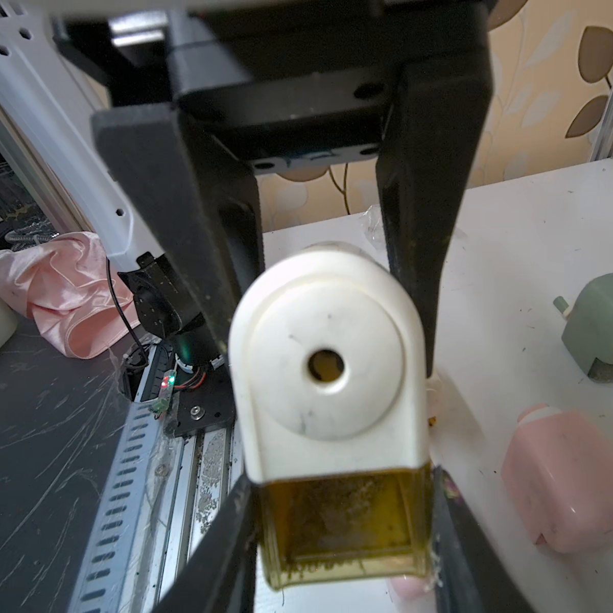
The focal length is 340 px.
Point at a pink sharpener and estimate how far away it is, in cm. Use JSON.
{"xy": [578, 494], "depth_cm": 20.7}
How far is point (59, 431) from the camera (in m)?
0.369
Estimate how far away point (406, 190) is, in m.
0.090
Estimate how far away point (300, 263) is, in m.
0.082
